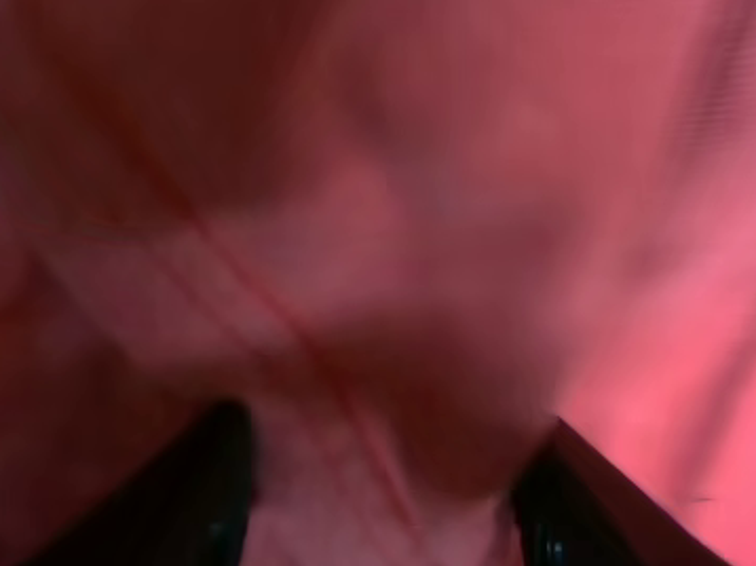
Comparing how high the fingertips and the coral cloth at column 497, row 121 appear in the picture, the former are lower.
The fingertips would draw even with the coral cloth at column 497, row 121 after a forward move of 0.012 m.
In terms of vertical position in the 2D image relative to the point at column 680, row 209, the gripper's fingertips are further down.
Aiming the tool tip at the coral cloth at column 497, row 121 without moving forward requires 0.015 m right and 0.042 m up.
